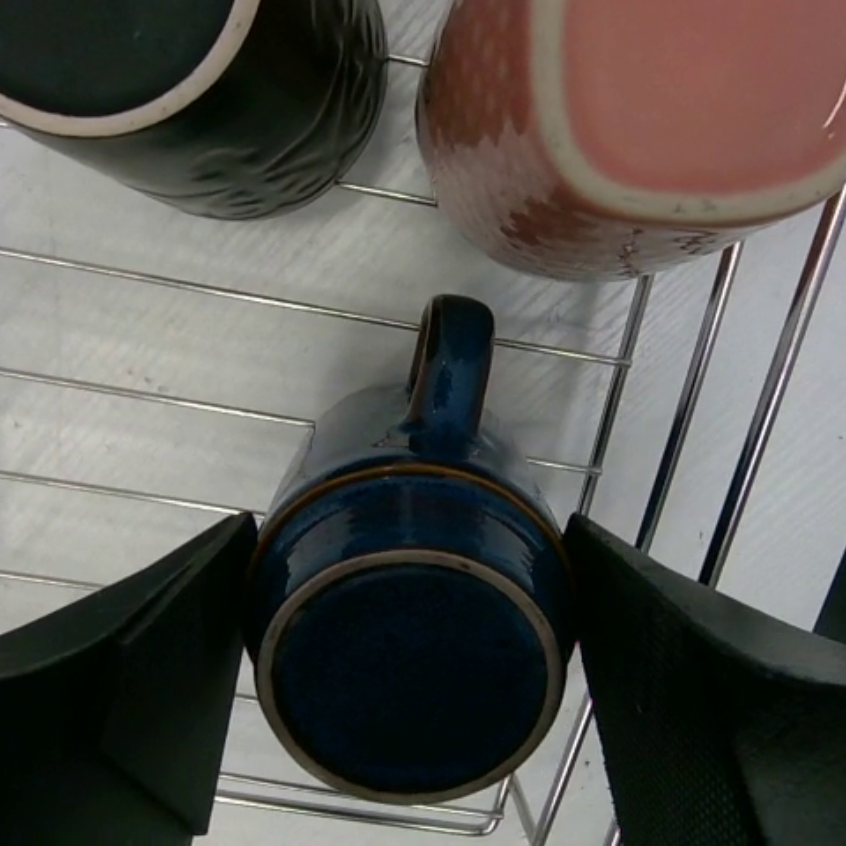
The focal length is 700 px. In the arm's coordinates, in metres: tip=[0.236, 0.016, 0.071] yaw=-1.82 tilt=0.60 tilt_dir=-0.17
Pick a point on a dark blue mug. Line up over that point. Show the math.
Dark blue mug: pixel (408, 654)
Going straight down, the gripper lands at: (405, 517)
Gap right in the image ≈ 0.003 m
Gap up in the image ≈ -0.003 m
Image right, in the arm's axes = (cos(yaw), sin(yaw)) = (cos(-1.82), sin(-1.82)) = (-0.247, -0.969)
Image up, in the arm's axes = (-sin(yaw), cos(yaw)) = (0.969, -0.247)
Move = gap right × image right + gap up × image up = 0.003 × (-0.247, -0.969) + (-0.003) × (0.969, -0.247) = (-0.004, -0.002) m
Goal = tip + move = (0.236, 0.016) + (-0.004, -0.002) = (0.232, 0.014) m
Length of the move = √((-0.004)² + (-0.002)²) = 0.004 m
Lined up already (within 0.02 m)? 0.004 < 0.02, so yes
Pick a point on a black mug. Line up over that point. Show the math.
Black mug: pixel (189, 90)
Going straight down, the gripper lands at: (405, 517)
Gap right in the image ≈ -0.024 m
Gap up in the image ≈ 0.075 m
Image right, in the arm's axes = (cos(yaw), sin(yaw)) = (cos(-1.82), sin(-1.82)) = (-0.247, -0.969)
Image up, in the arm's axes = (-sin(yaw), cos(yaw)) = (0.969, -0.247)
Move = gap right × image right + gap up × image up = -0.024 × (-0.247, -0.969) + 0.075 × (0.969, -0.247) = (0.079, 0.005) m
Goal = tip + move = (0.236, 0.016) + (0.079, 0.005) = (0.315, 0.021) m
Length of the move = √(0.079² + 0.005²) = 0.079 m
Lined up already (within 0.02 m)? 0.079 ≥ 0.02, so no
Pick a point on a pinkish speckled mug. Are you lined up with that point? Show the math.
Pinkish speckled mug: pixel (663, 124)
Going straight down, the gripper lands at: (405, 517)
Gap right in the image ≈ 0.033 m
Gap up in the image ≈ 0.070 m
Image right, in the arm's axes = (cos(yaw), sin(yaw)) = (cos(-1.82), sin(-1.82)) = (-0.247, -0.969)
Image up, in the arm's axes = (-sin(yaw), cos(yaw)) = (0.969, -0.247)
Move = gap right × image right + gap up × image up = 0.033 × (-0.247, -0.969) + 0.070 × (0.969, -0.247) = (0.060, -0.049) m
Goal = tip + move = (0.236, 0.016) + (0.060, -0.049) = (0.296, -0.033) m
Length of the move = √(0.060² + (-0.049)²) = 0.077 m
Lined up (within 0.02 m)? 0.077 ≥ 0.02, so no
